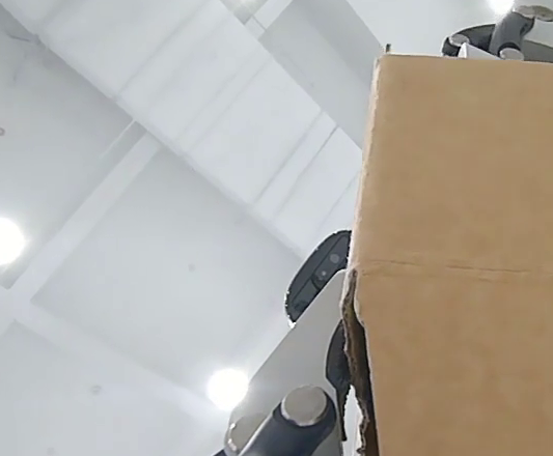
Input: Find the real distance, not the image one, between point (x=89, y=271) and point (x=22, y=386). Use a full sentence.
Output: Between point (x=89, y=271) and point (x=22, y=386), the distance is 1.13 metres.
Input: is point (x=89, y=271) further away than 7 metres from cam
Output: no
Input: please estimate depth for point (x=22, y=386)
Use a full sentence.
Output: The camera is separated from point (x=22, y=386) by 4.80 metres.
